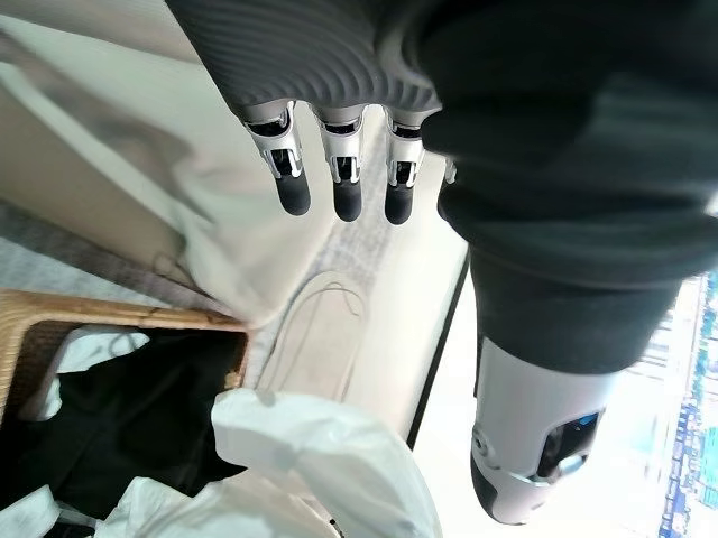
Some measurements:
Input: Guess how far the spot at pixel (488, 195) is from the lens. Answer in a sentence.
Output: The camera is 0.062 m from the spot at pixel (488, 195).
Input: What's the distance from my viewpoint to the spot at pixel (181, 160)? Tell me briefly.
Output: About 0.289 m.
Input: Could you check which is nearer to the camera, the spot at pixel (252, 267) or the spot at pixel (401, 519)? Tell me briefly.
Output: Closer: the spot at pixel (401, 519)
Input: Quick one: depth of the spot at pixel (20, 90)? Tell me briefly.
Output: About 0.251 m.
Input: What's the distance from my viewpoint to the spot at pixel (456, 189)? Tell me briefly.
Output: Looks like 0.068 m.
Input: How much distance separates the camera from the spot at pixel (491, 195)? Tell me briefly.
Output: About 0.062 m from the camera.
